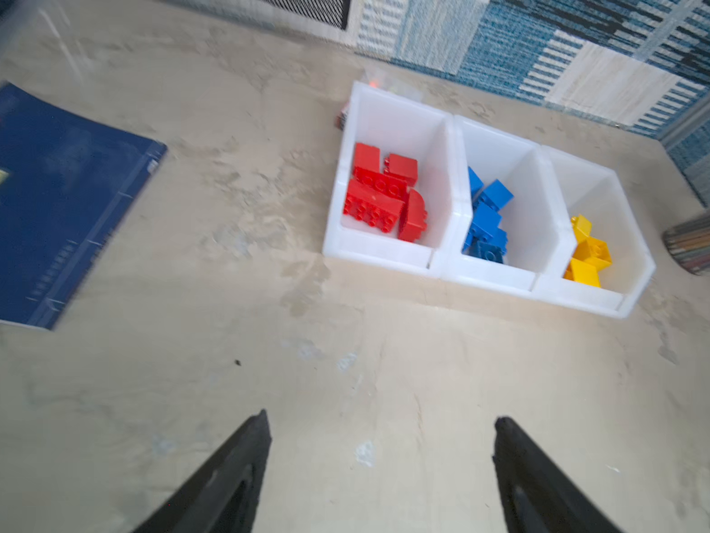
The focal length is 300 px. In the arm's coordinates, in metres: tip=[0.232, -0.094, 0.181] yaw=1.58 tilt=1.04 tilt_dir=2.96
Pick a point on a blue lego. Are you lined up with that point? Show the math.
Blue lego: at (486, 219)
Where the gripper would land if it went straight down: (314, 452)
Offset right in the image ~ 0.173 m
Offset up in the image ~ 0.219 m
Image right, in the arm's axes = (cos(yaw), sin(yaw)) = (cos(1.58), sin(1.58)) = (-0.009, 1.000)
Image up, in the arm's axes = (-sin(yaw), cos(yaw)) = (-1.000, -0.009)
Move = offset right * image right + offset up * image up = 0.173 * (-0.009, 1.000) + 0.219 * (-1.000, -0.009) = (-0.221, 0.171) m
New position = tip + move = (0.232, -0.094) + (-0.221, 0.171) = (0.011, 0.077) m
Length of the move = sqrt((-0.221)**2 + 0.171**2) = 0.279 m
Lined up (within 0.02 m)? 0.279 >= 0.02, so no
